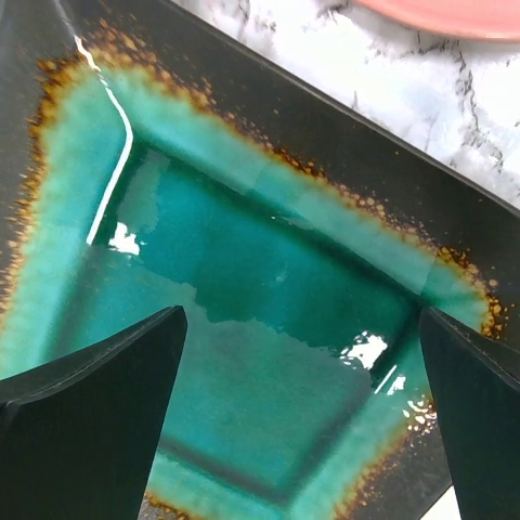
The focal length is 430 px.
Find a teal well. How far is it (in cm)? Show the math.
Position in the image: (302, 295)
Edges: (32, 210), (397, 437)
Span in the image = sqrt((397 - 32)^2 + (437 - 210)^2) = 430 px
Real span: about 15.9 cm
Depth = focal length * real span / span in the image = 430 * 15.9 / 430 = 15.9 cm
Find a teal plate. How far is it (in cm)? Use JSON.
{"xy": [172, 172], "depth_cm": 14.6}
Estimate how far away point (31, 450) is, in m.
0.072
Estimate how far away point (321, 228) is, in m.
0.146
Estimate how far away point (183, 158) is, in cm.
14.3
